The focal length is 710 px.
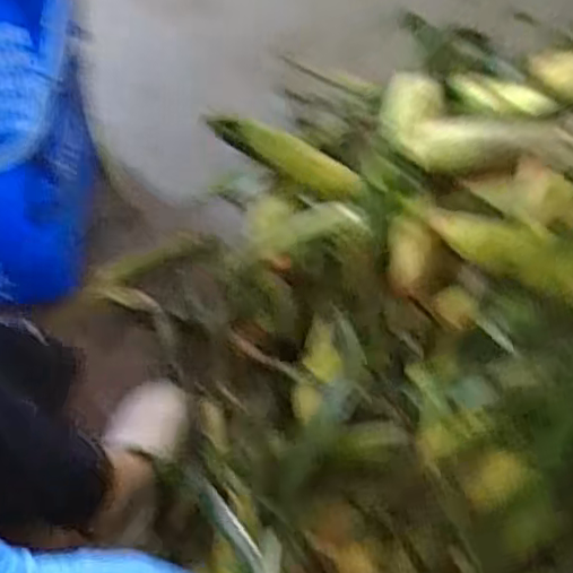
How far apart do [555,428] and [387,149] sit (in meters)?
0.397

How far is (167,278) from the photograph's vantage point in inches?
37.96

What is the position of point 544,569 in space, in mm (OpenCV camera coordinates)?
(242, 266, 684)

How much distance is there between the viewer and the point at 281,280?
891mm

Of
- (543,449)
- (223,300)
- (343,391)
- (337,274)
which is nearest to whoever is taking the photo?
(543,449)

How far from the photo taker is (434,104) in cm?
104.7

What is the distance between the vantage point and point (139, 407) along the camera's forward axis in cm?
85.2

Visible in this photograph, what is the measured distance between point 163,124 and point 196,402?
55.1 centimetres

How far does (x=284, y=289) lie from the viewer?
89.9 centimetres

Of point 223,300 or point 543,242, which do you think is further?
point 223,300

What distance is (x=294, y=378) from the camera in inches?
31.64

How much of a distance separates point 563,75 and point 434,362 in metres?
0.372

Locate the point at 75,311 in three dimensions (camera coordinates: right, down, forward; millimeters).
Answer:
(-284, 33, 944)

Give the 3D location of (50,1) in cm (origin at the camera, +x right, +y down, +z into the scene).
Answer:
(-30.7, -37.0, 89.8)

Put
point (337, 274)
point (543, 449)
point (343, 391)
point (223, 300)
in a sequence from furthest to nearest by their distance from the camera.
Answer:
point (223, 300) > point (337, 274) > point (343, 391) > point (543, 449)

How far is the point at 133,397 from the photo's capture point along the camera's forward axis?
0.868 meters

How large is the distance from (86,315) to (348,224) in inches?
14.98

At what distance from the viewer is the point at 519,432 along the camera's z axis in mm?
690

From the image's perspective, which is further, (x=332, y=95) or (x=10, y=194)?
(x=332, y=95)

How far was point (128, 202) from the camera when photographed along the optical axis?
1122mm

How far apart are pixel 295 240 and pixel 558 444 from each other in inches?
13.73

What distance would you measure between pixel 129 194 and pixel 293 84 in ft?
1.196

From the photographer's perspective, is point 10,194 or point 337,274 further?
point 337,274
